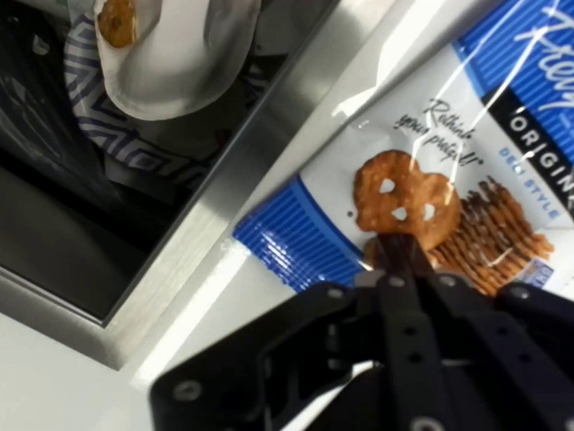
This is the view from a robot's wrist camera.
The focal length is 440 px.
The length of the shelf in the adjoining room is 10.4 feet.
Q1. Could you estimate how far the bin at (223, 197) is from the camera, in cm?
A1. Along the camera's viewing axis, the bin at (223, 197) is 18 cm out.

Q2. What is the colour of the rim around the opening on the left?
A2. The rim is silver.

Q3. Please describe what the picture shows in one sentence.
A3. A black gripper is at a blue and white packet of pretzel snacks on a pale surface, beside a metal-rimmed opening with discarded items inside.

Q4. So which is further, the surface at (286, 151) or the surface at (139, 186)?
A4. Given the surface at (286, 151) and the surface at (139, 186), the farther one from the lens is the surface at (139, 186).

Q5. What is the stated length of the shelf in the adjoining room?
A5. 10.4 feet

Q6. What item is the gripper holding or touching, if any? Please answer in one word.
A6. Packet

